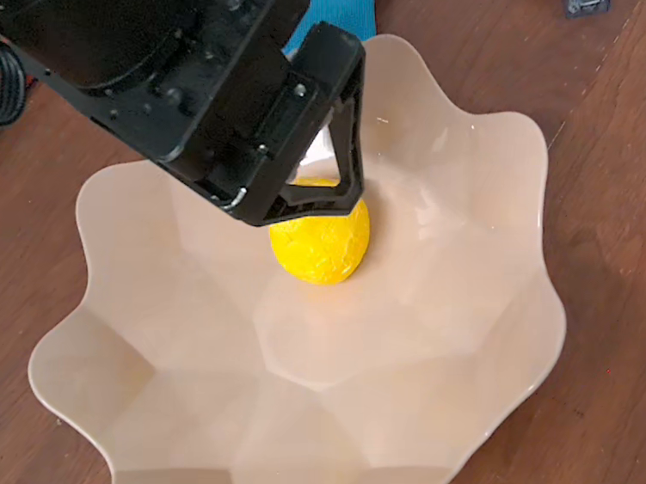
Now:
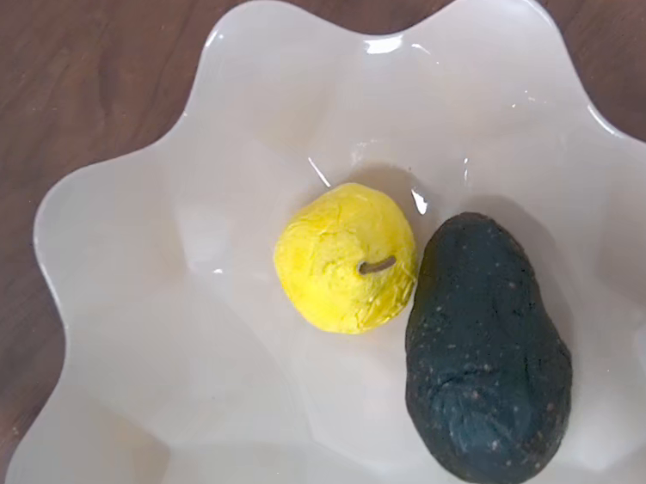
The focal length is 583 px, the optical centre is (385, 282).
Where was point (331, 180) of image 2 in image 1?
hidden
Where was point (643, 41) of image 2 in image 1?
[516, 84]
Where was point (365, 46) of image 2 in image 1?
hidden
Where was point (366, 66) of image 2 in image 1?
hidden
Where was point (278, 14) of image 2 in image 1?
hidden
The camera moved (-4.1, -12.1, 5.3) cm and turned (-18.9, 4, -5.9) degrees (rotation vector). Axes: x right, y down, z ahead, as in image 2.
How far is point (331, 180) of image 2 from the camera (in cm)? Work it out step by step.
Match in image 1: hidden, so can't triangulate
Depth by eye ≈ 25.3 cm
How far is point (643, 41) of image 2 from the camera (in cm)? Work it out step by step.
Match in image 1: (516, 84)
Lens distortion: small, but non-square pixels can throw off triangulation
Depth by eye ≈ 26.3 cm
